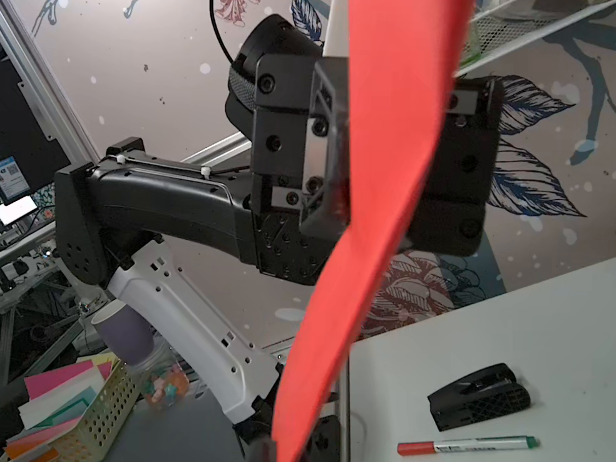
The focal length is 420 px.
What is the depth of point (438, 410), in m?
0.489
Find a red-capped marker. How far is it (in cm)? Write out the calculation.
Position in the image: (466, 444)
Edge pixels: (397, 450), (538, 441)
Size in the image = √((538 − 397)² + (450 − 441)²) = 141 px
Real size ≈ 14.4 cm
Depth = focal length × real size / size in the image = 420 × 14.4 / 141 = 42.9 cm
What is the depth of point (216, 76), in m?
0.684
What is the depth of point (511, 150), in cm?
65.6
